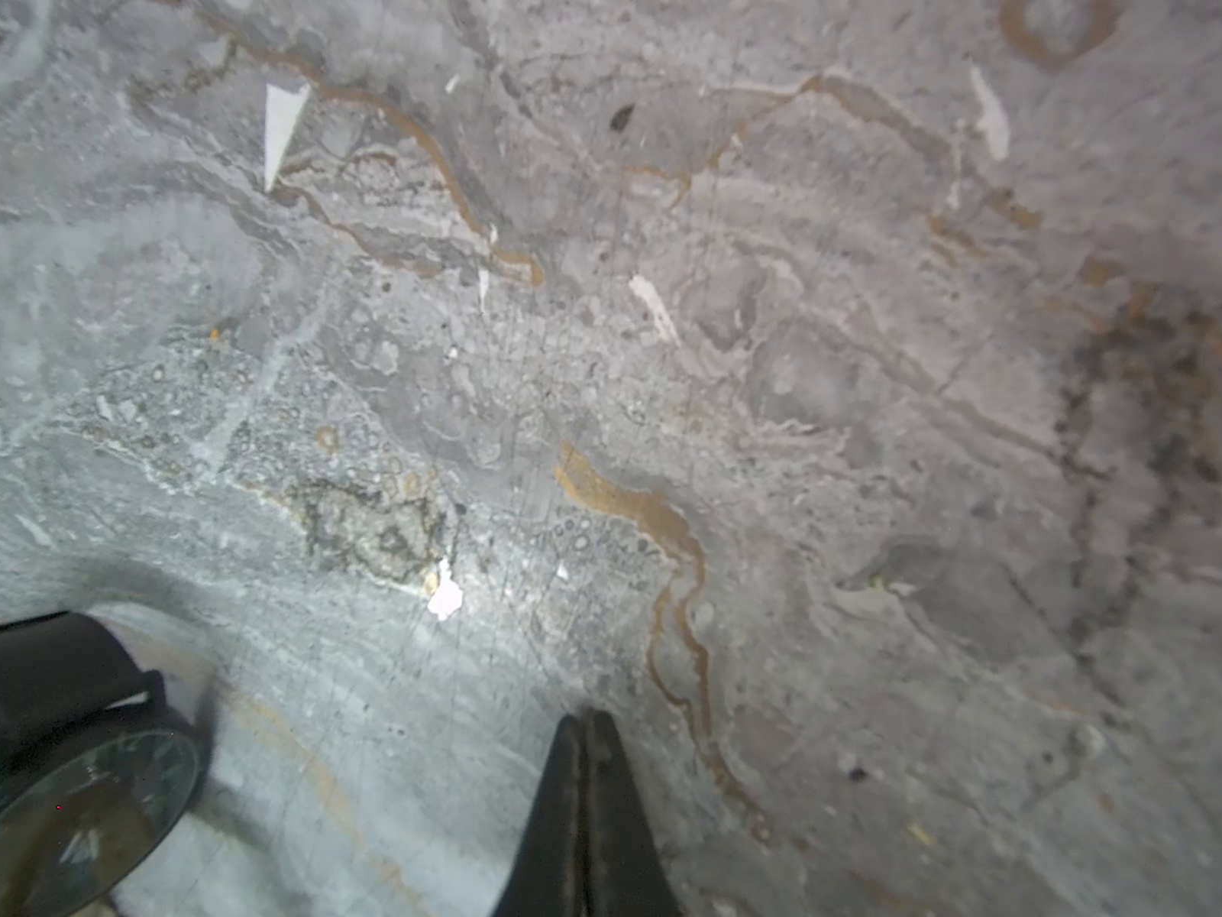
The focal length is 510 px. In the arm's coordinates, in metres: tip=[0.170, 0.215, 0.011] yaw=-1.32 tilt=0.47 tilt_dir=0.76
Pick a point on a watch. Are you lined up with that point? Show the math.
Watch: pixel (66, 766)
Where the gripper would land: (597, 732)
Offset right in the image ≈ -0.093 m
Offset up in the image ≈ -0.004 m
Image right, in the arm's axes = (cos(yaw), sin(yaw)) = (cos(-1.32), sin(-1.32)) = (0.248, -0.969)
Image up, in the arm's axes = (-sin(yaw), cos(yaw)) = (0.969, 0.248)
Move = offset right · image right + offset up · image up = -0.093 · (0.248, -0.969) + (-0.004) · (0.969, 0.248) = (-0.027, 0.089) m
Goal = tip + move = (0.170, 0.215) + (-0.027, 0.089) = (0.143, 0.304) m
Length of the move = √((-0.027)² + 0.089²) = 0.093 m
Lined up (within 0.02 m)? 0.093 ≥ 0.02, so no
